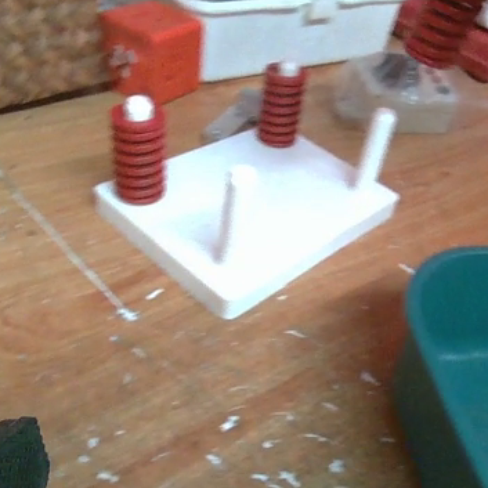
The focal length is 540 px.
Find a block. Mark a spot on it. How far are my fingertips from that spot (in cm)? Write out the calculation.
Where the fingertips would meet: pixel (302, 443), depth ≈ 9.5 cm
Block: pixel (152, 39), depth ≈ 39.0 cm
Ahead = object depth − fingertip depth = 39.0 − 9.5 = 29.5 cm
Right of the fingertips ≈ -10.7 cm
Down from the fingertips ≈ -19.0 cm
Straight-line distance = √(ahead² + right² + down²) = √(29.5² + (-10.7)² + (-19.0)²) = 36.7 cm
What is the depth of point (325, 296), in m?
0.305
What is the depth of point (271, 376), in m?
0.258
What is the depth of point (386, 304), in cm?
30.9
